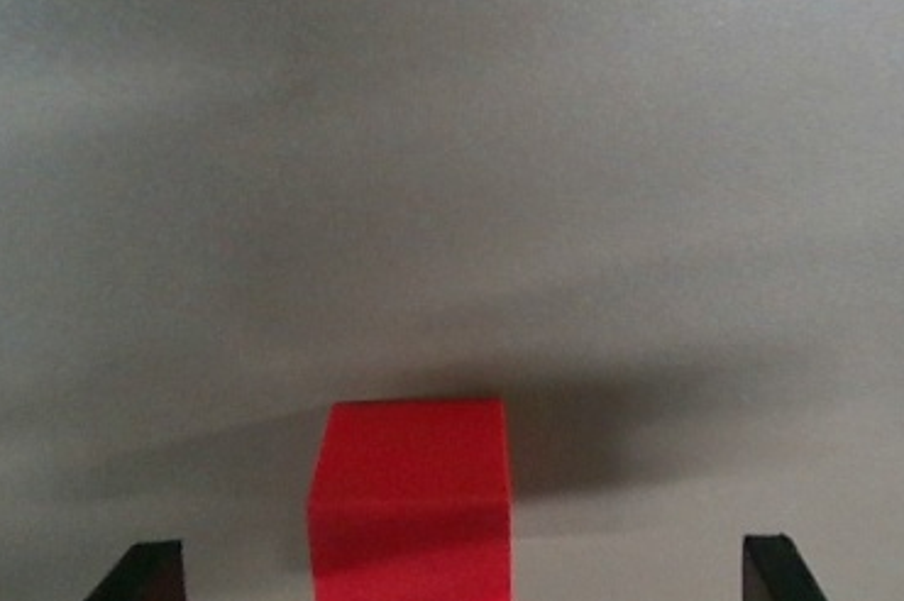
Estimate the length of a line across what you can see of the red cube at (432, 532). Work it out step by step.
True size ≈ 3.5 cm
Edge pixels: (309, 532), (511, 532)
Apparent size = 511 − 309 = 202 px
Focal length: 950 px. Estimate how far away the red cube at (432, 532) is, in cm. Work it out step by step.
Depth = focal length × true size ÷ apparent size = 950 × 3.5 ÷ 202 = 16.5 cm
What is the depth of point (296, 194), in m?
0.18
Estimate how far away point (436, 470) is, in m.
0.17
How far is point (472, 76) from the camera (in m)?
0.17
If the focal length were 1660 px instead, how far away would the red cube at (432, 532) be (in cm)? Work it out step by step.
Depth = focal length × true size ÷ apparent size = 1660 × 3.5 ÷ 202 = 28.8 cm
